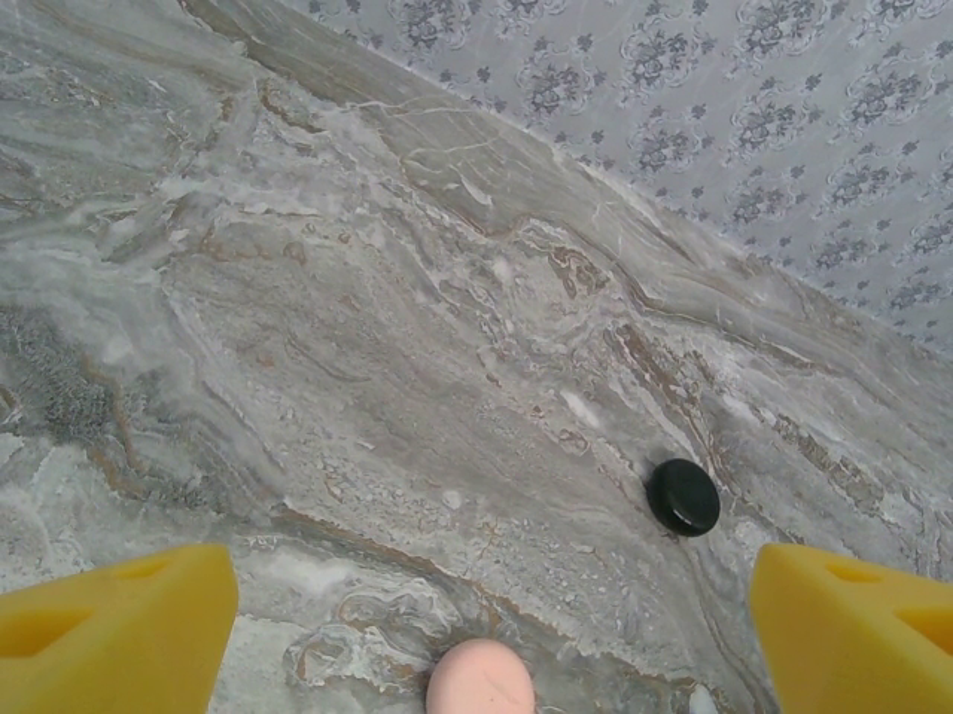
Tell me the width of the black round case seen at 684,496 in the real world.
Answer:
5.0 cm
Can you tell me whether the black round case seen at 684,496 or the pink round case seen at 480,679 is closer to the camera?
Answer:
the pink round case
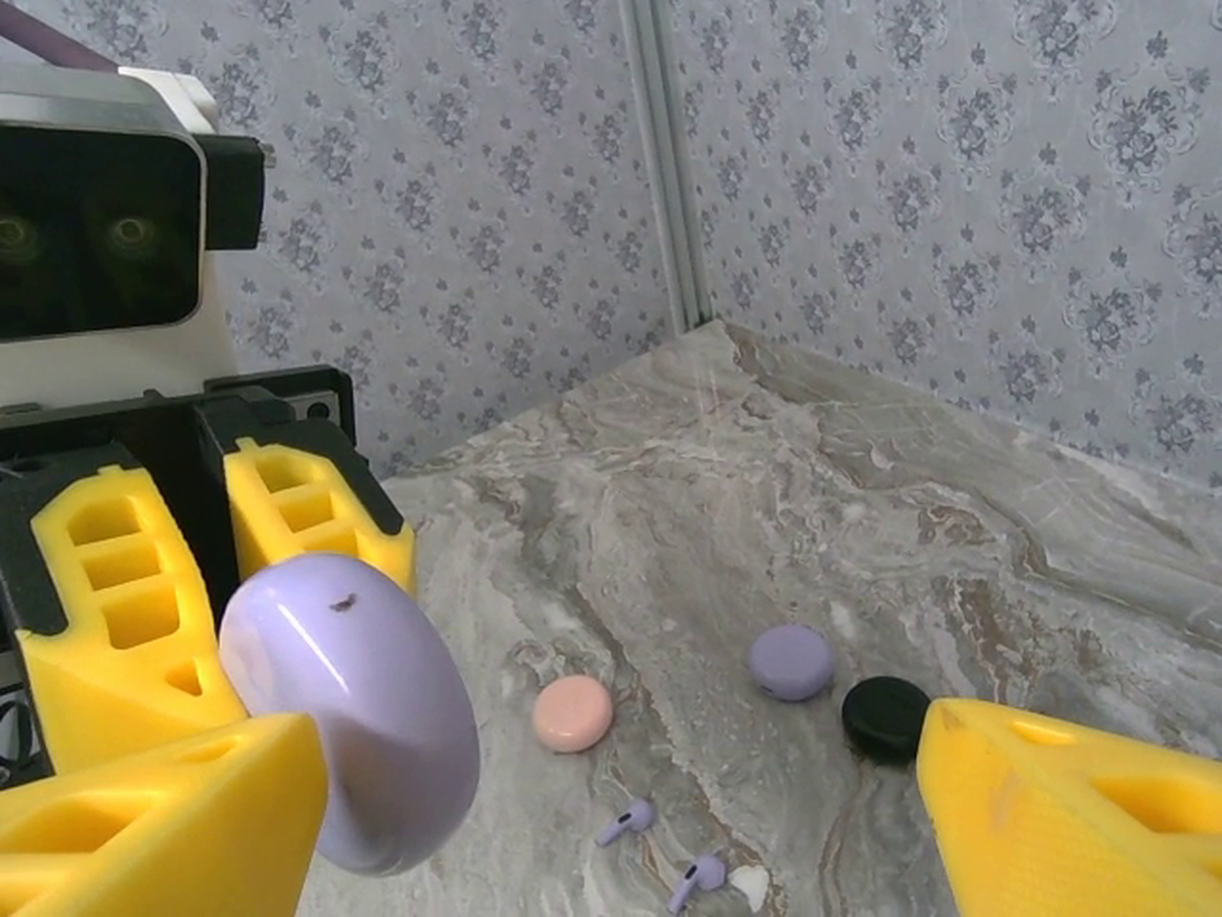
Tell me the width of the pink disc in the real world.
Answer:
5.0 cm
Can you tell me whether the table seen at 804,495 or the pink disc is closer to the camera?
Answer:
the pink disc
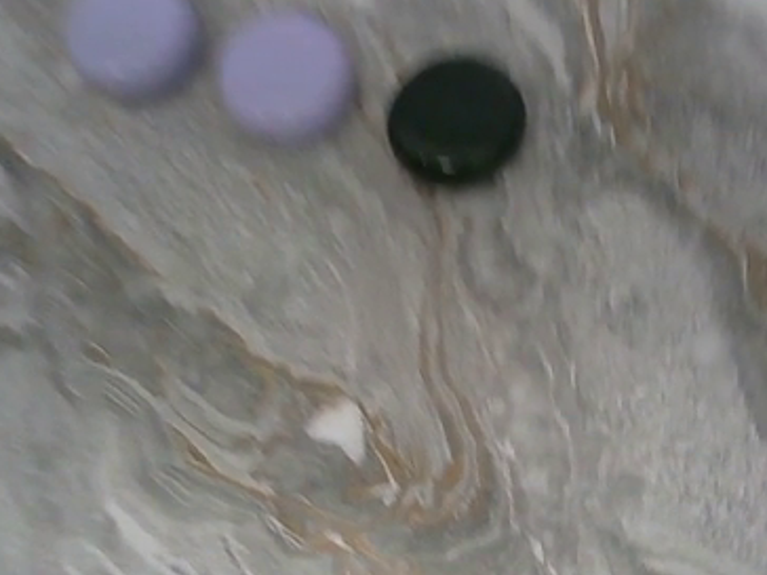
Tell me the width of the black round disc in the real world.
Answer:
4.8 cm
